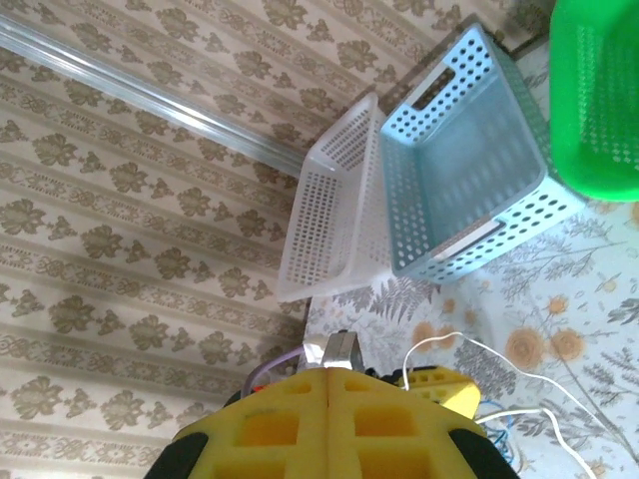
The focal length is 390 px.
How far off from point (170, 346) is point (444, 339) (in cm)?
53.6

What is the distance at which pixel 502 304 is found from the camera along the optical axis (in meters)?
0.427

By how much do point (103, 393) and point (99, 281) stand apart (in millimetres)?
201

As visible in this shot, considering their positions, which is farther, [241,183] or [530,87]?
[241,183]

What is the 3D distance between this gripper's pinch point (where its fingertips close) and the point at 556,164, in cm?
30.4

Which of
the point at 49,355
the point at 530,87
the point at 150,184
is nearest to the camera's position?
the point at 530,87

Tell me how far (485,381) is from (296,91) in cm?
59.6

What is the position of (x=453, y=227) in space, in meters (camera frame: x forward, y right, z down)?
(0.530, 0.179, -0.017)

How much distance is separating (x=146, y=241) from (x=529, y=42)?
0.743 metres

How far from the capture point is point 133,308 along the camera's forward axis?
743mm

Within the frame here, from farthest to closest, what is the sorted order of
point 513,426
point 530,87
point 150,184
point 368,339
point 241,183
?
point 241,183, point 150,184, point 368,339, point 530,87, point 513,426

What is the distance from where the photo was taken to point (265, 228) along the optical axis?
2.983ft

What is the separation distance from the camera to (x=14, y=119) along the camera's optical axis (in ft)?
2.332

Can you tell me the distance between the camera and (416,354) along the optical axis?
1.689ft

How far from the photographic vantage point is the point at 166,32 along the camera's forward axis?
2.204ft

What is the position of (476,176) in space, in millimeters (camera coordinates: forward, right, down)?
(522, 207, -85)

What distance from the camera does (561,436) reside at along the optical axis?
332mm

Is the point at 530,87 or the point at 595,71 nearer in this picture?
the point at 595,71

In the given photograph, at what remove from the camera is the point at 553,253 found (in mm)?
394

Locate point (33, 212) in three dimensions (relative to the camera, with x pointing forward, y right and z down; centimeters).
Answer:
(69.6, -52.2, -4.9)

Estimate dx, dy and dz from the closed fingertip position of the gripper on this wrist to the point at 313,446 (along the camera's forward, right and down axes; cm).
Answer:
(-3.4, -0.3, -0.4)

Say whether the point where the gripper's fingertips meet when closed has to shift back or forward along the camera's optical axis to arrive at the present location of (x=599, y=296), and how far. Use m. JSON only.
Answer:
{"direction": "forward", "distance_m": 0.250}

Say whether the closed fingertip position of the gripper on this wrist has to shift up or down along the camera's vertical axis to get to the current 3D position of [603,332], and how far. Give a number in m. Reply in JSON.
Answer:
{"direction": "down", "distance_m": 0.045}

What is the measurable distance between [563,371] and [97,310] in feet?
2.399

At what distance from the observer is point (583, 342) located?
342 millimetres

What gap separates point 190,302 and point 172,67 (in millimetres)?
467

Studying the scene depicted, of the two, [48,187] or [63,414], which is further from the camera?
[48,187]
